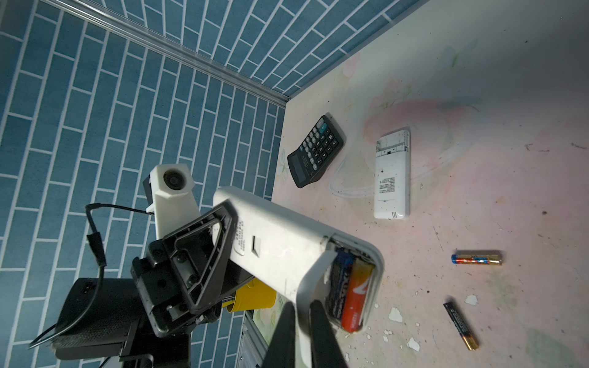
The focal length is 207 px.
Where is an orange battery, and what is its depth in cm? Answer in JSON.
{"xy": [355, 293], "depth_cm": 11.3}
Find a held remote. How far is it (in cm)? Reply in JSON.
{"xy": [280, 242], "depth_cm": 12.0}
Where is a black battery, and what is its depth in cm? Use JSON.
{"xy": [460, 325], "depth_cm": 22.7}
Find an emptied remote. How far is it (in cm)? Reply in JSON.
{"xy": [392, 178], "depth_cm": 31.6}
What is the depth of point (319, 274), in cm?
9.0
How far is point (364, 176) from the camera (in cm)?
38.4
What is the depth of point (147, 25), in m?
0.54
